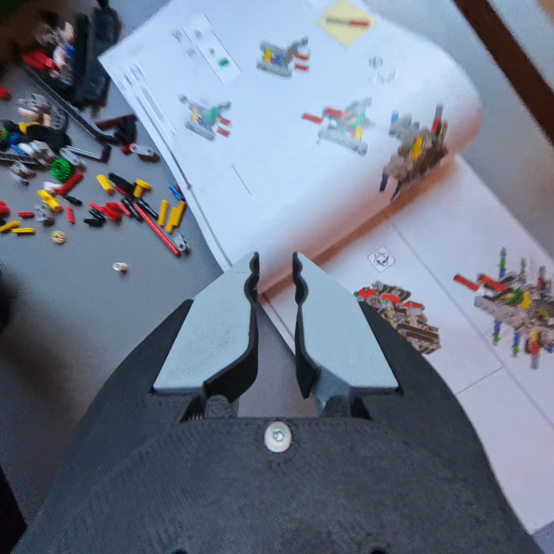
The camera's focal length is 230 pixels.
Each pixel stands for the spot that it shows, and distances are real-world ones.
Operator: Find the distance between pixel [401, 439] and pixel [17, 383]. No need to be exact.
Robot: 0.36 m.
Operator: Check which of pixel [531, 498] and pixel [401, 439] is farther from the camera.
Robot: Pixel [531, 498].
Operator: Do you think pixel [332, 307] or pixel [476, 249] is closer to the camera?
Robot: Pixel [332, 307].
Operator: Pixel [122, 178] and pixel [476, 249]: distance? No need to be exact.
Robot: 0.31 m.
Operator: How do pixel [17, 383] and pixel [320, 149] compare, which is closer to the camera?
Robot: Pixel [320, 149].
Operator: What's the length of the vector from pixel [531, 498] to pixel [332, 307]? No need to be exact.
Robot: 0.23 m.
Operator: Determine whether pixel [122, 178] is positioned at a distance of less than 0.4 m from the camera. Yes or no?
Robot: Yes.
